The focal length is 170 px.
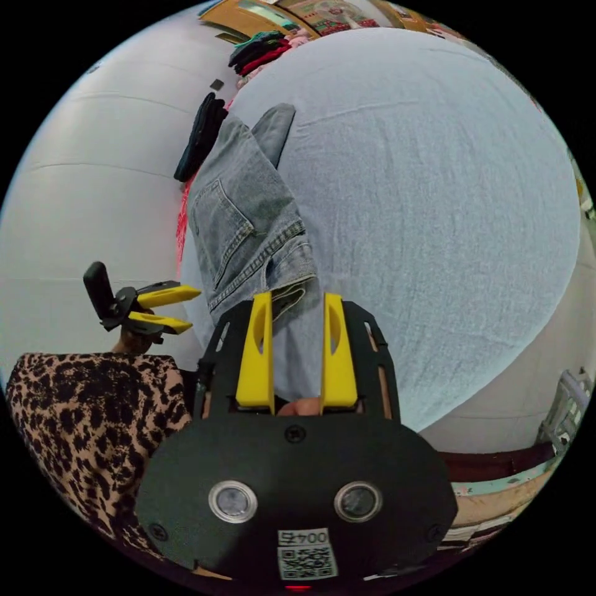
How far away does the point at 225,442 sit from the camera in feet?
0.136

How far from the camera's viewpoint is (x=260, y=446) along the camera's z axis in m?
0.042

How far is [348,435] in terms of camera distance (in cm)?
4.4

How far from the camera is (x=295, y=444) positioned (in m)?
0.042

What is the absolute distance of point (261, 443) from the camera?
0.042m

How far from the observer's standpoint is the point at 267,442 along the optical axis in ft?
0.140

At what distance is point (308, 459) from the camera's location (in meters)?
0.039
